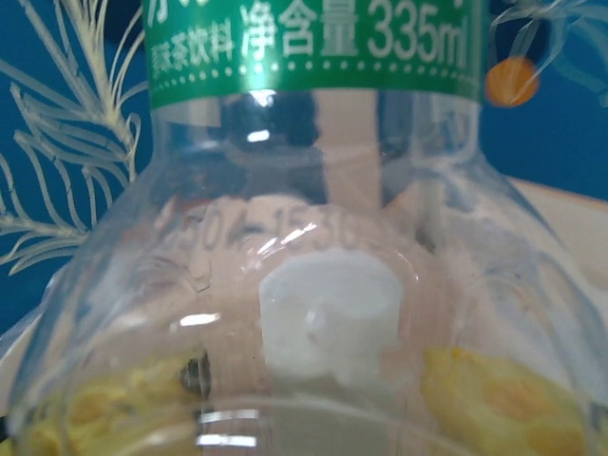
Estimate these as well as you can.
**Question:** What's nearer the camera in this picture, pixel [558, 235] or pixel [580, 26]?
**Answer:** pixel [580, 26]

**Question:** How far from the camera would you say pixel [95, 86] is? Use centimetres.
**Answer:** approximately 21.7cm

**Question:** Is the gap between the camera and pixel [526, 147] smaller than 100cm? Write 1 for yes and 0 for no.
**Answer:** 1

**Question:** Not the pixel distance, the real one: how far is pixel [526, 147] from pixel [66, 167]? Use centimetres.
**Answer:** approximately 51.7cm

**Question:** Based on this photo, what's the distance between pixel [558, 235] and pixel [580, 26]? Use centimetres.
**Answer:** approximately 27.1cm

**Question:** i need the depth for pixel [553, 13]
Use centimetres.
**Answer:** approximately 39.5cm

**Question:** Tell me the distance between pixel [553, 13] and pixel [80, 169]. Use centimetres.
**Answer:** approximately 47.7cm

